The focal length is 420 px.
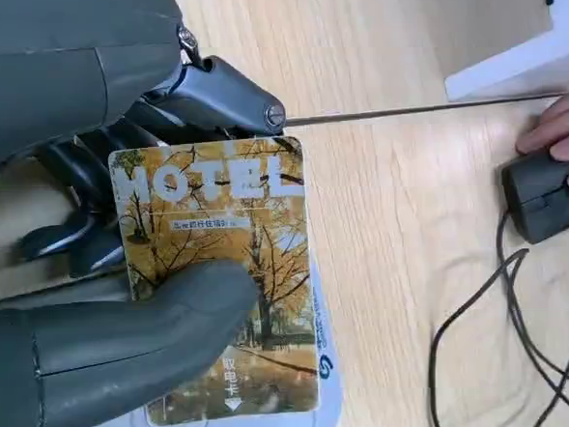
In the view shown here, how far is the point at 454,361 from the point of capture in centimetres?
23.0

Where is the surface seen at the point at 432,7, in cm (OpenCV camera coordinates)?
(9.1, -12.8, 26.6)

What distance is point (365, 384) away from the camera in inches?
7.66

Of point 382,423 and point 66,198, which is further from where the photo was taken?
point 382,423

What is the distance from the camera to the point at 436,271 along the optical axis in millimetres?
233

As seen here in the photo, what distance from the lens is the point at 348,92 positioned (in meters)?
0.216

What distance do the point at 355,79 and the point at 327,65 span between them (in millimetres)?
18

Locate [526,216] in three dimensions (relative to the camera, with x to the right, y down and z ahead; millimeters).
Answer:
(151, 2, 271)

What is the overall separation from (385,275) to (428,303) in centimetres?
3.4

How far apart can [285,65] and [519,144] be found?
19.1cm

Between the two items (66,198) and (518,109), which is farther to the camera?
(518,109)

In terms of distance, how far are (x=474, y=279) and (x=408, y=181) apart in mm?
74

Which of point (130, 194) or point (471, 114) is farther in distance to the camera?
point (471, 114)

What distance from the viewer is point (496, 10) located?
307 mm

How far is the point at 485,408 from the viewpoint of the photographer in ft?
0.781

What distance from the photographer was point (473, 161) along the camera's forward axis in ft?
0.874

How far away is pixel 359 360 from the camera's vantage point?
0.195 m

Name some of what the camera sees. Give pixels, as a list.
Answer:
- yellow hotel key card (221, 244)
